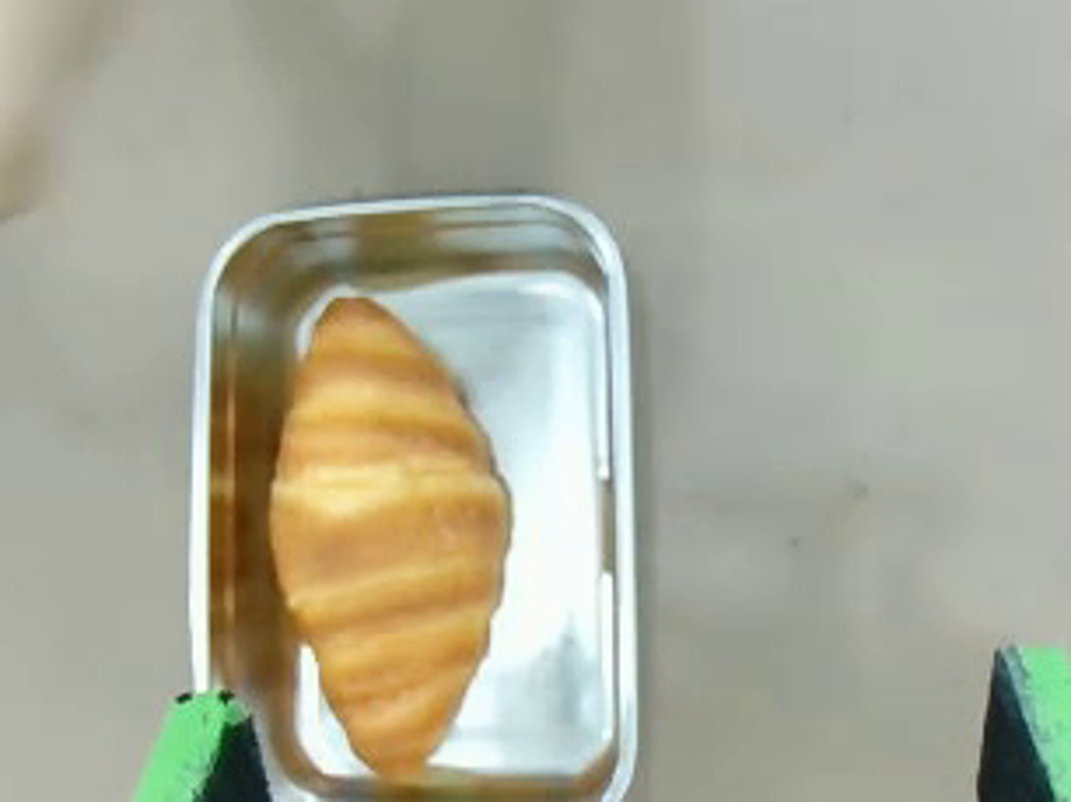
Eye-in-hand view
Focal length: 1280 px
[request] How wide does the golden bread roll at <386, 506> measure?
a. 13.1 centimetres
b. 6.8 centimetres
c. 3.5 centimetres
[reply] b.
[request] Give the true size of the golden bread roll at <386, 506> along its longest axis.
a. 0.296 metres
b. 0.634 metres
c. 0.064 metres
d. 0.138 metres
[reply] d.
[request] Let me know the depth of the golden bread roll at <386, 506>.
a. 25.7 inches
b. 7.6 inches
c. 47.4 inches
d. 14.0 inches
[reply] d.
